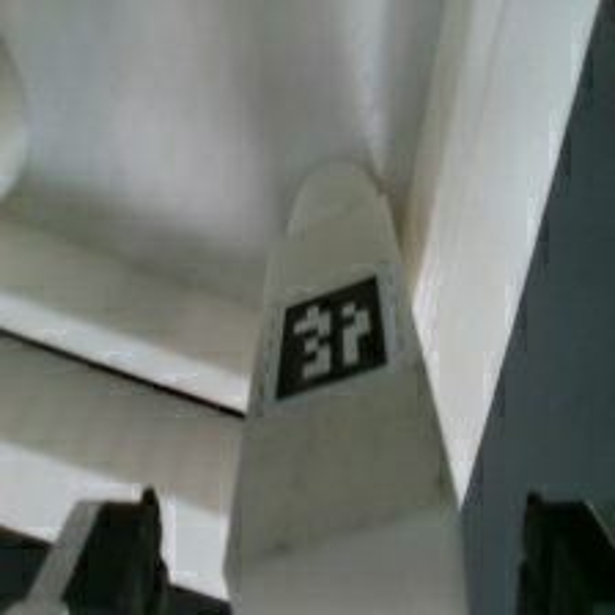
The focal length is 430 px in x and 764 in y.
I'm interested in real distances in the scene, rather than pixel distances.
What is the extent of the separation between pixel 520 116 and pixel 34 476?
0.508 feet

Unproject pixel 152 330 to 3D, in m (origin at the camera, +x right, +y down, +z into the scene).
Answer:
(-0.048, 0.005, 0.132)

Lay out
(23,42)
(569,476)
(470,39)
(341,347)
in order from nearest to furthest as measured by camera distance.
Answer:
(341,347), (470,39), (23,42), (569,476)

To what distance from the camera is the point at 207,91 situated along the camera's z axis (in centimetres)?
13.3

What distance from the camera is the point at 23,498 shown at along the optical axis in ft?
0.464

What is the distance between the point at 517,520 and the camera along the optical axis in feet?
0.574

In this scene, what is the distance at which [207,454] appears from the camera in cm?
15.1

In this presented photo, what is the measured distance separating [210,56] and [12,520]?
108 mm

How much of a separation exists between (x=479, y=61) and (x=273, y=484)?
77mm

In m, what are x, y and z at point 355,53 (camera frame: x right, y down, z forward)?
(0.013, -0.042, 0.130)

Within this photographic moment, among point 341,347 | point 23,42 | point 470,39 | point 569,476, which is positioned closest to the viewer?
point 341,347

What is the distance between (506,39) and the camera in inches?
4.05

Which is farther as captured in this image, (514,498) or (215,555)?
(514,498)

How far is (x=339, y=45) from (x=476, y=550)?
127 millimetres

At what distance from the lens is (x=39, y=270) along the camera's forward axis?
0.134 meters

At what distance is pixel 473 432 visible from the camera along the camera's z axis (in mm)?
131

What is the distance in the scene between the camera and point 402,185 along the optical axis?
0.457ft

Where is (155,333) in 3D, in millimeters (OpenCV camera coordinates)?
(-47, 5, 131)

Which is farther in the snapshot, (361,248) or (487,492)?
(487,492)

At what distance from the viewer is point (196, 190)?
14.1 centimetres

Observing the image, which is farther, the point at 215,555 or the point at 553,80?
the point at 215,555

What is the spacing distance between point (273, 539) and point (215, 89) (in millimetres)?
96

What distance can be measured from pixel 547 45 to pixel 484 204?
0.081 ft
